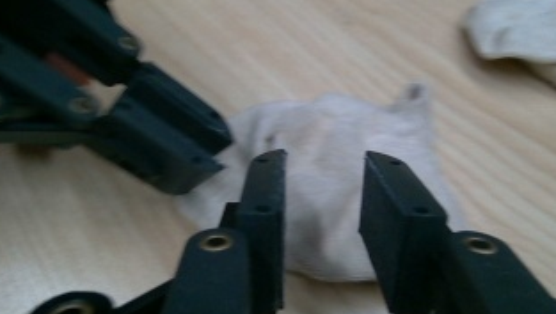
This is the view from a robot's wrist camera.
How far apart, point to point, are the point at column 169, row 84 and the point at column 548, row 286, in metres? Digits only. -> 0.149
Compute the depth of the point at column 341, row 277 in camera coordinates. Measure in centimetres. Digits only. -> 11.8
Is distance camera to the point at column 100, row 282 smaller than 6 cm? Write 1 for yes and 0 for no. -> 0
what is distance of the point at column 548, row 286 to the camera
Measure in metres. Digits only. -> 0.130
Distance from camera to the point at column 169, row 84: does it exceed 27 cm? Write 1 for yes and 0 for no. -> 0
